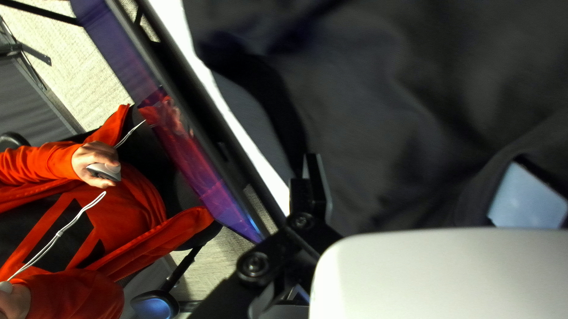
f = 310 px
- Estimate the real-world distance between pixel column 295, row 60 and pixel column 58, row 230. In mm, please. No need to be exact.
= 689
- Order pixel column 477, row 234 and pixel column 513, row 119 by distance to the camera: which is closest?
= pixel column 477, row 234
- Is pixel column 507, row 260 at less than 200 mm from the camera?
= yes
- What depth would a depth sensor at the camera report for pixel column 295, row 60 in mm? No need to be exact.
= 216
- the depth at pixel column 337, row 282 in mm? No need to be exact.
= 67
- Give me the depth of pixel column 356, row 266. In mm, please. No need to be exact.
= 69
